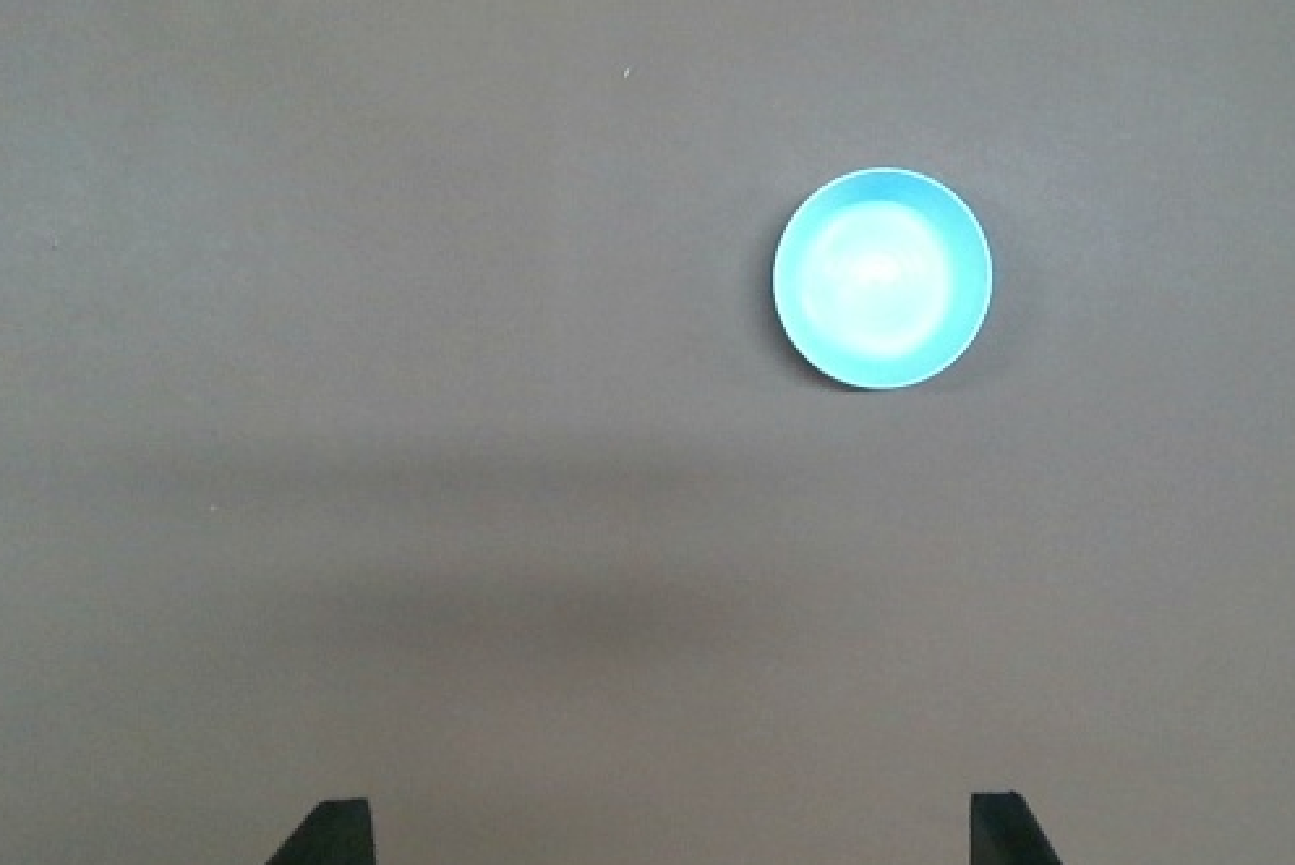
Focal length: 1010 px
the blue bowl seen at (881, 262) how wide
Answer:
12.3 centimeters
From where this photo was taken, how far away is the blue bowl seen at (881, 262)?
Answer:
59.0 centimeters
